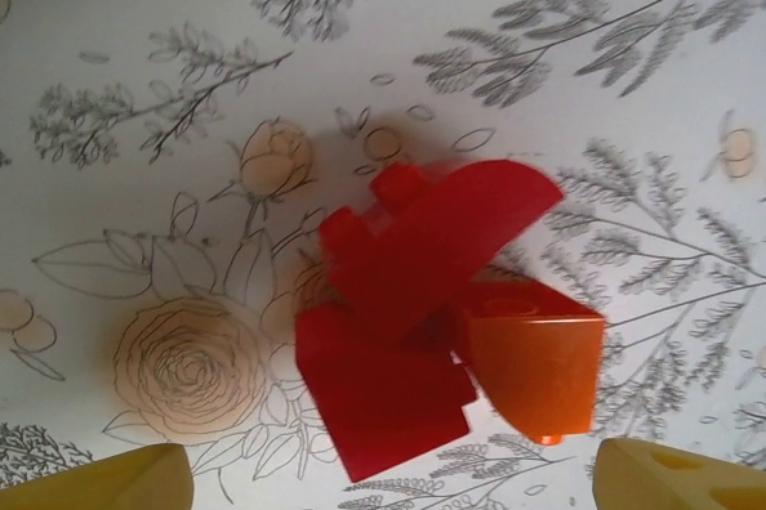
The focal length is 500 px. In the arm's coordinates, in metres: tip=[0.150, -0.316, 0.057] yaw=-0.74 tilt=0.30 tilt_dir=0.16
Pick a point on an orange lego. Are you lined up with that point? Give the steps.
Orange lego: at (534, 358)
Where the gripper would land: (380, 427)
Offset right in the picture ≈ 0.034 m
Offset up in the picture ≈ 0.013 m
Picture right, in the arm's axes = (cos(yaw), sin(yaw)) = (cos(-0.74), sin(-0.74)) = (0.738, -0.674)
Picture up, in the arm's axes = (-sin(yaw), cos(yaw)) = (0.674, 0.738)
Move = offset right × picture right + offset up × picture up = 0.034 × (0.738, -0.674) + 0.013 × (0.674, 0.738) = (0.034, -0.013) m
Goal = tip + move = (0.150, -0.316) + (0.034, -0.013) = (0.184, -0.329) m
Distance to move = √(0.034² + (-0.013)²) = 0.036 m
Lined up (within 0.02 m)? 0.036 ≥ 0.02, so no
